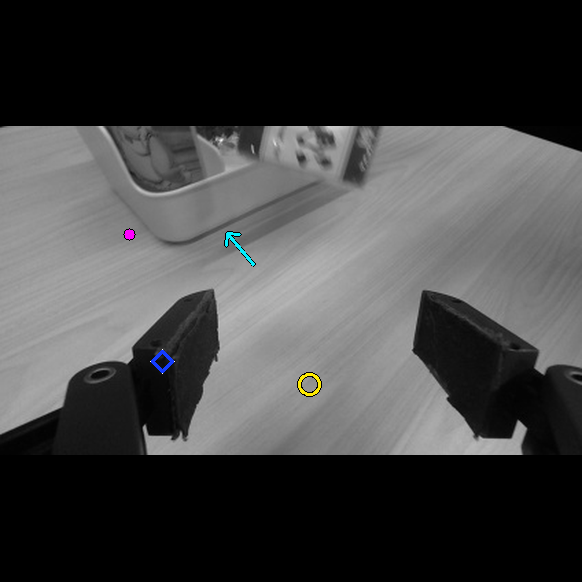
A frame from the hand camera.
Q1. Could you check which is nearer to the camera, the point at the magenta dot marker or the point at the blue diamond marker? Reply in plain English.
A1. For the point at the magenta dot marker versus the point at the blue diamond marker, closer to the camera is the point at the blue diamond marker.

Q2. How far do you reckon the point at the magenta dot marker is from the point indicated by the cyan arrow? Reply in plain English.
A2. A string stretched from the point at the magenta dot marker to the point indicated by the cyan arrow would measure 7.8 cm.

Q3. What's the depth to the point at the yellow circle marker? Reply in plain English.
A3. Along the camera's viewing axis, the point at the yellow circle marker is 17.0 cm out.

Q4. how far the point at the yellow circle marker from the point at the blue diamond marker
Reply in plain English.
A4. Measured point to point, the point at the yellow circle marker and the point at the blue diamond marker are 11.8 cm apart.

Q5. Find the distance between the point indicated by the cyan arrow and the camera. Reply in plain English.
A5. The estimated depth of the point indicated by the cyan arrow from the camera is 24.6 cm.

